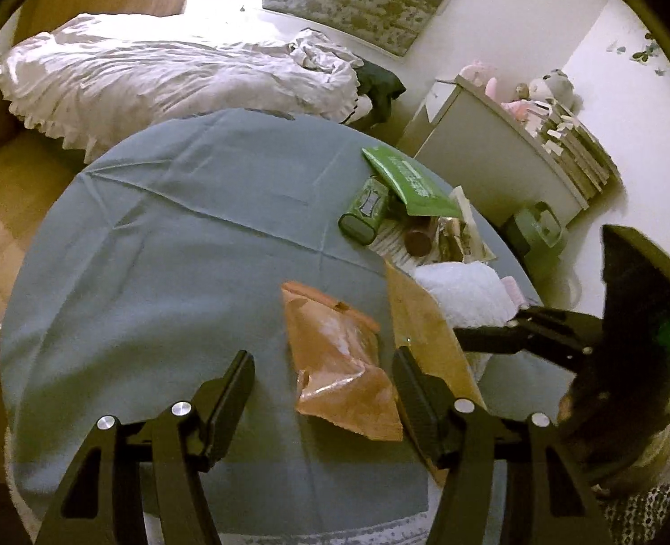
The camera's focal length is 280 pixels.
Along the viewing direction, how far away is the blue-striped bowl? Not found.
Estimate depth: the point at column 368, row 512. 3.7 in.
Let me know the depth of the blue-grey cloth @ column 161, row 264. 4.8 in.
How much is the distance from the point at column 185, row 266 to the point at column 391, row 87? 67.2 in.
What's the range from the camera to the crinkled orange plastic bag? 4.4 in.
